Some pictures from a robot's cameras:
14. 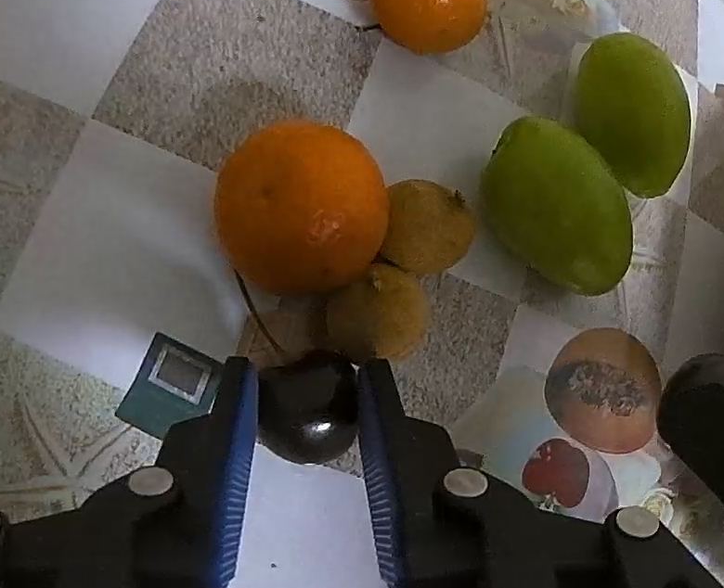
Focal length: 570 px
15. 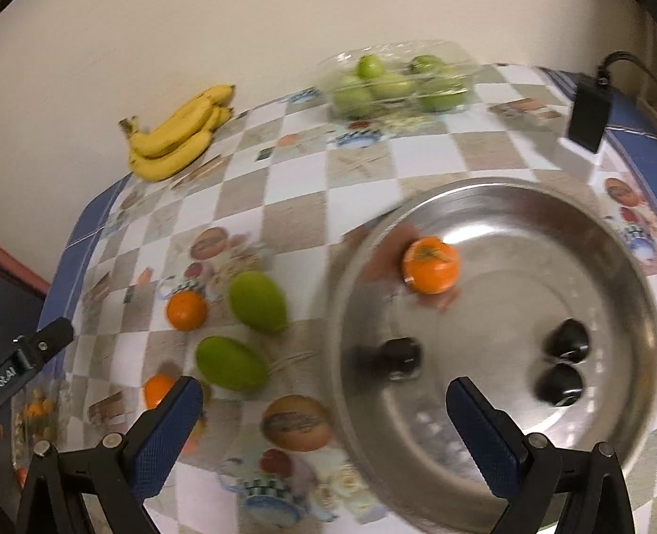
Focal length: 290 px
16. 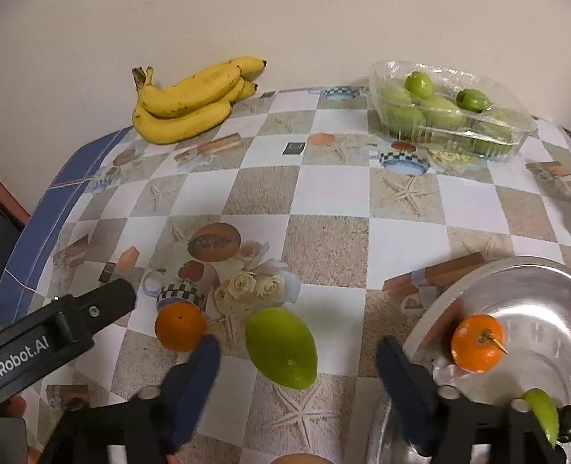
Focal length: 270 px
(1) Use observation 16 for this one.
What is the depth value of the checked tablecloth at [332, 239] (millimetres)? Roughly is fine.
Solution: Roughly 211 mm from the viewpoint.
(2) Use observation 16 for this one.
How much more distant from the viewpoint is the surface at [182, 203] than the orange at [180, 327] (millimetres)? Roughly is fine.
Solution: Just about 112 mm.
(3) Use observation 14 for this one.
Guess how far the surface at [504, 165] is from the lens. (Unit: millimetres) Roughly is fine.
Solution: I'd say 143 mm.
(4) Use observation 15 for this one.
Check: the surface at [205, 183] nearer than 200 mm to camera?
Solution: no
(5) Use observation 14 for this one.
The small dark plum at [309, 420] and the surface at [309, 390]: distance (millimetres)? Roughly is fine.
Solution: ~7 mm
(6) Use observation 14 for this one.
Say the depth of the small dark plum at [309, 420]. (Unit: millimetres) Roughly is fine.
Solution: The small dark plum at [309, 420] sits about 129 mm away.
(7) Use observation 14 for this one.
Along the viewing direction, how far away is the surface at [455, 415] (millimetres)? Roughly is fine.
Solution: 159 mm.
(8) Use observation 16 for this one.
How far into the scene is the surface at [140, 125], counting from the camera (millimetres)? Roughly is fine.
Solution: 360 mm from the camera.
